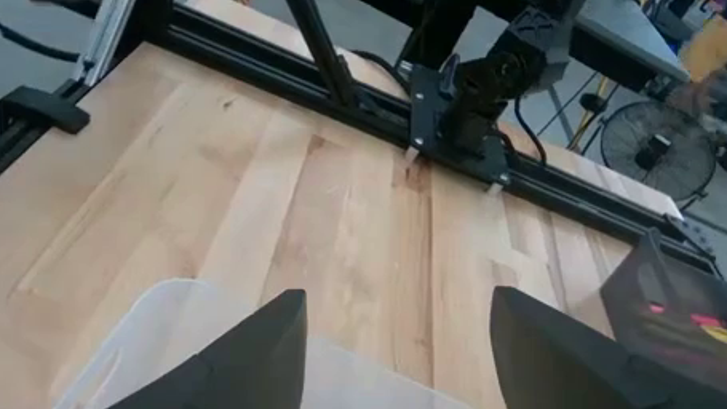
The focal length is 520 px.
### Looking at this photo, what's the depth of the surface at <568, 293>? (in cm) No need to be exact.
~52 centimeters.

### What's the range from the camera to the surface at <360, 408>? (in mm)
~332 millimeters.

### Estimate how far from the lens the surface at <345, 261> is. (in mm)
~427 millimeters.

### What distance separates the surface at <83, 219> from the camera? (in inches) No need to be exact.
~14 inches.

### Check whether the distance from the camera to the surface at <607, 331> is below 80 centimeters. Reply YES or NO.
YES.

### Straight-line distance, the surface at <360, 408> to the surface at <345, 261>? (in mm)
~128 millimeters.

